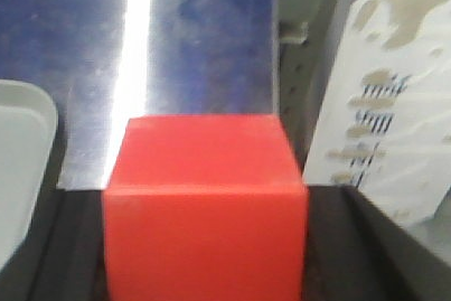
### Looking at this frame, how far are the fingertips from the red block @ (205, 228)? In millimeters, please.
29 millimeters

